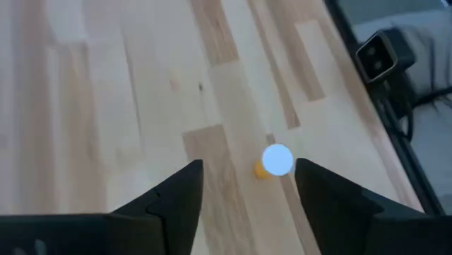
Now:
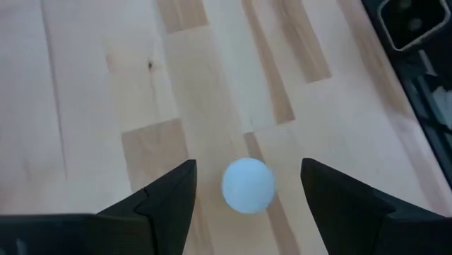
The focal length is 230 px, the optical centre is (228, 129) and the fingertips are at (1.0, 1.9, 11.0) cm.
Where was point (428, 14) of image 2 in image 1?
[385, 60]
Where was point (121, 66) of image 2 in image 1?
[181, 88]
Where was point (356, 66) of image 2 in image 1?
[342, 90]
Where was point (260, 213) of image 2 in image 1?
[280, 191]
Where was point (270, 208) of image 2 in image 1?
[286, 188]
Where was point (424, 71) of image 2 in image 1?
[388, 96]
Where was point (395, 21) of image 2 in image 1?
[367, 62]
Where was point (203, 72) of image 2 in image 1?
[236, 92]
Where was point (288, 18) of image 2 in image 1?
[294, 55]
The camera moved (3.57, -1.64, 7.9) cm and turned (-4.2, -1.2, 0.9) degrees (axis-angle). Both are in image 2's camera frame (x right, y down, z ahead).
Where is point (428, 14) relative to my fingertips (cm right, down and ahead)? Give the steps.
In image 1: (385, 60)
Lens distortion: small
Without the rotation = (385, 60) rotated by (4.2, 1.2, -0.9) degrees = (395, 37)
Shift in x = 395 - 428 = -33 px
Pixels from centre = 395 - 228 = 167 px
Depth = (focal length * move right - pixels from centre * move ahead) / shift = (230 * 3.57 - 167 * 7.9) / (-33) = (821.1 - 1319.3) / (-33) = -498.2 / (-33) = 15.1 cm
Right of the camera ≈ 13.3 cm
Down from the camera ≈ -7.6 cm
From the fingertips = (right, down, depth) - fingertips = (13.3, -7.6, 15.1) - (1.0, 1.9, 11.0) = (12.3, -9.5, 4.1) cm
Would closing now pinch that exact spot? no
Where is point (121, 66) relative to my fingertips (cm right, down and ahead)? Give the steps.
In image 1: (181, 88)
Lens distortion: small
Without the rotation = (181, 88) rotated by (4.2, 1.2, -0.9) degrees = (185, 71)
Shift in x = 185 - 121 = 64 px
Pixels from centre = 185 - 228 = -43 px
Depth = (focal length * move right - pixels from centre * move ahead) / shift = (230 * 3.57 - (-43) * 7.9) / 64 = (821.1 - (-339.7)) / 64 = 1160.8 / 64 = 18.1 cm
Right of the camera = (x - centre x) * depth / focal length = (121 - 228) * 18.1 / 230 = -8.4 cm
Down from the camera = (y - centre y) * depth / focal length = (66 - 129) * 18.1 / 230 = -5.0 cm
From the fingertips = (right, down, depth) - fingertips = (-8.4, -5.0, 18.1) - (1.0, 1.9, 11.0) = (-9.4, -6.9, 7.1) cm
Would closing now pinch that exact spot? no
